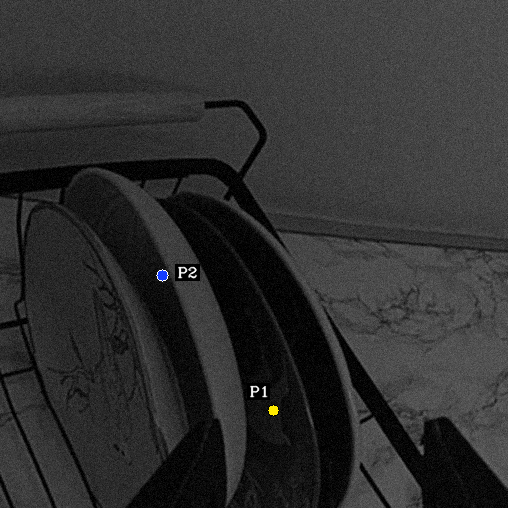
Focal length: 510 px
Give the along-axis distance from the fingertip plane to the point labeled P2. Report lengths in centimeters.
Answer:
About 9.5 cm
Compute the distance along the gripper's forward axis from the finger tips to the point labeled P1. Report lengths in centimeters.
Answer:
About 8.1 cm
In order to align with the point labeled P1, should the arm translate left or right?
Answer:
Left
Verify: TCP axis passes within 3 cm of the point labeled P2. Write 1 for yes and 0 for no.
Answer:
0
